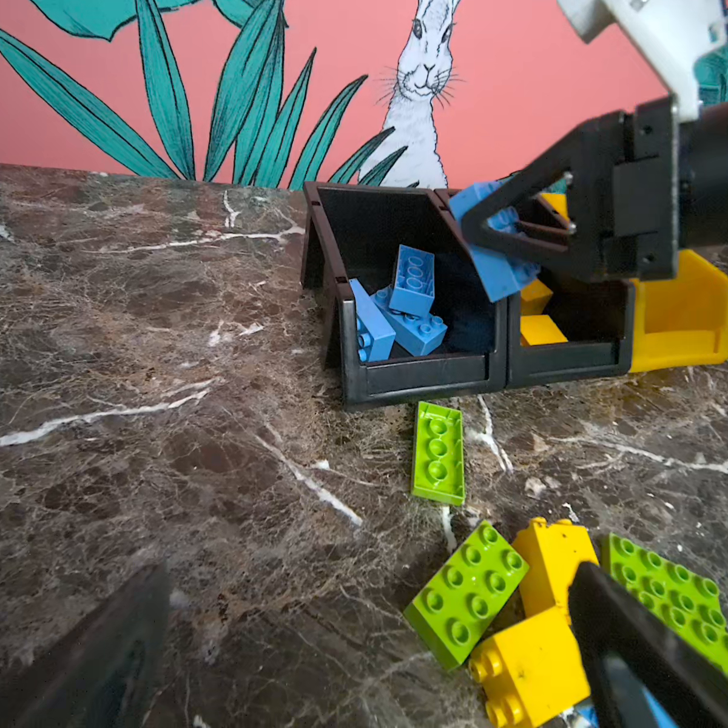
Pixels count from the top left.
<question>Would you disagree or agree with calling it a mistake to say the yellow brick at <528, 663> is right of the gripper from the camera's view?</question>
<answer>disagree</answer>
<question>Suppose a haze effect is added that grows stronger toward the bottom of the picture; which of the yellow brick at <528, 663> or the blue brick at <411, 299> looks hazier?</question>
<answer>the yellow brick</answer>
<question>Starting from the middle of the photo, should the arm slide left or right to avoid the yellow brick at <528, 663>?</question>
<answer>left</answer>
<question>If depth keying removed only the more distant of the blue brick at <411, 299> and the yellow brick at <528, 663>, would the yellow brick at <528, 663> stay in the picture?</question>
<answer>yes</answer>
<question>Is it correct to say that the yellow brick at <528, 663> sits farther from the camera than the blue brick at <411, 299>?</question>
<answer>no</answer>
